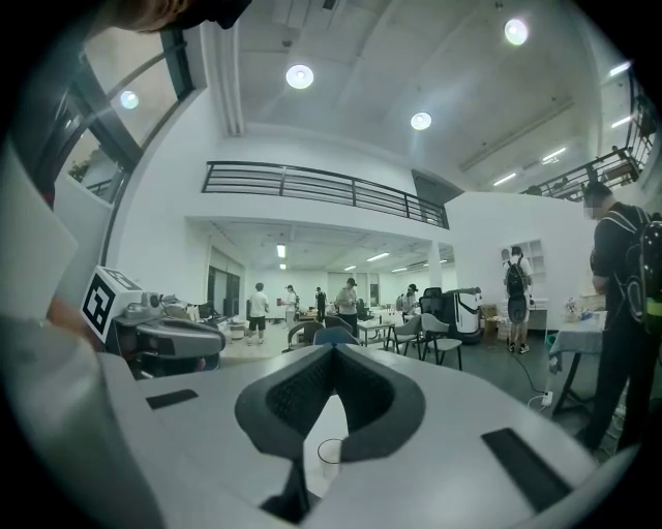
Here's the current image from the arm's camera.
Camera distance of the point at column 456, row 204? Report lengths in m. Reply in plain English. The depth of the point at column 456, row 204 is 4.02 metres.
Going by depth from the camera, is the point at column 437, row 135 the nearer one relative to the point at column 477, row 242? No
Calculate the distance from the point at column 228, row 268 to the point at column 437, row 135. Report lengths in m. Reply in plain English. The point at column 437, row 135 lies at a distance from the point at column 228, row 268 of about 8.87 metres.
